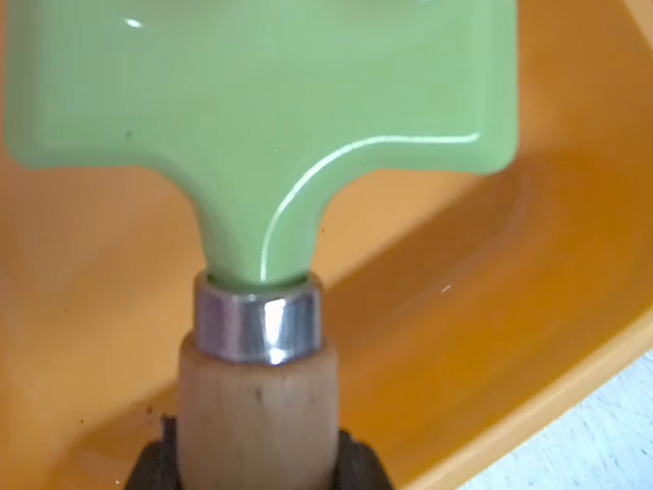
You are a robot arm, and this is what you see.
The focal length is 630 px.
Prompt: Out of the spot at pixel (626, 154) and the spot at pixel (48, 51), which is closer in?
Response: The spot at pixel (48, 51).

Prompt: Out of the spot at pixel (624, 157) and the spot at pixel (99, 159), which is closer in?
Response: The spot at pixel (99, 159).

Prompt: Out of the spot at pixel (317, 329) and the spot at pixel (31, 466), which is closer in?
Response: The spot at pixel (317, 329).

